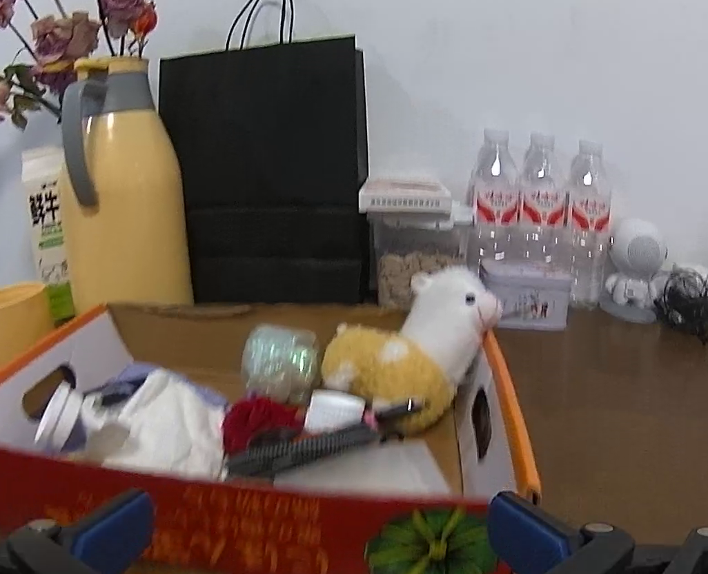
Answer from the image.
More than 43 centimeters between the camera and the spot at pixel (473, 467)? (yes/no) no
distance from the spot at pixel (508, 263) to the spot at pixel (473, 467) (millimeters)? 373 millimeters
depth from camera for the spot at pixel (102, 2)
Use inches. 18.5 inches
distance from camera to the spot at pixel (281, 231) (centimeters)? 60.3 centimeters
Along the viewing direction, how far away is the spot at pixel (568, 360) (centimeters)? 48.8 centimeters
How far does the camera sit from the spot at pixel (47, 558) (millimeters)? 64 millimeters
